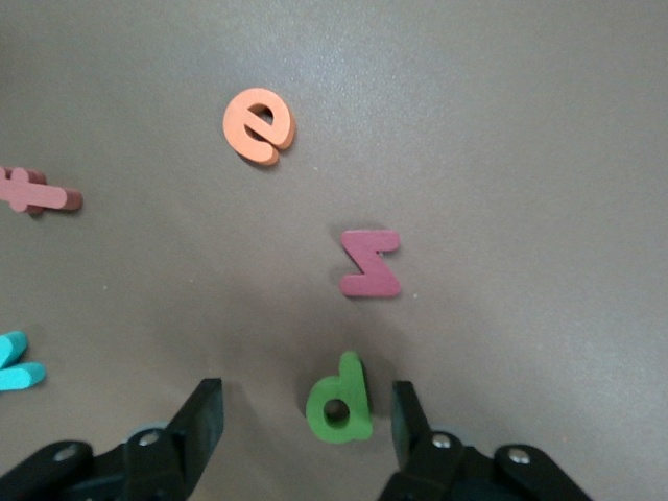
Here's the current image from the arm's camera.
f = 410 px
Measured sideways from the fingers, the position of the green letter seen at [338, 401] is 12 mm right.
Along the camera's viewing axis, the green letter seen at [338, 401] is 160 mm out.
